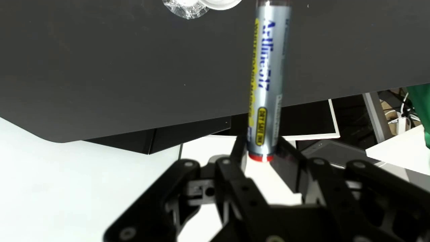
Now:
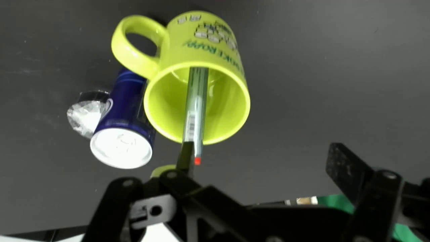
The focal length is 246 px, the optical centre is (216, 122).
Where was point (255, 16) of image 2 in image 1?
out of view
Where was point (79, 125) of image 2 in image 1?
[171, 1]
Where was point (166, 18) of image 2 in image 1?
out of view
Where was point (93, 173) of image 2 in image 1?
[183, 66]
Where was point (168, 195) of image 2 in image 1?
on the gripper
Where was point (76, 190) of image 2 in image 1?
[170, 86]
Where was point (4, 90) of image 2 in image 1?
out of view
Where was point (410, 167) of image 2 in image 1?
out of view
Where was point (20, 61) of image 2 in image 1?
out of view
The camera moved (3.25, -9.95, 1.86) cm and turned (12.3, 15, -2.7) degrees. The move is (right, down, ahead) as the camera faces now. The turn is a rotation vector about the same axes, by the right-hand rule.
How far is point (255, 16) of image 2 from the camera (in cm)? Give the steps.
Same point in image 1: out of view, so can't triangulate
Estimated depth ≈ 25.1 cm
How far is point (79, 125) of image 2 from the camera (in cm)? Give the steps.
Same point in image 1: (171, 1)
Lens distortion: small
With the camera's turn undone = (171, 1) rotated by (-12.3, -15, 2.7) degrees = (111, 51)
Parallax in y = 51 − 125 = -74 px
Pixels from centre = 51 − 122 = -71 px
Depth = (focal length × move down − pixels from centre × move ahead) ÷ parallax = (246 × (-9.95) − (-71) × 1.86) ÷ (-74) = (-2447.7 − (-132.06)) ÷ (-74) = -2315.64 ÷ (-74) = 31.3 cm
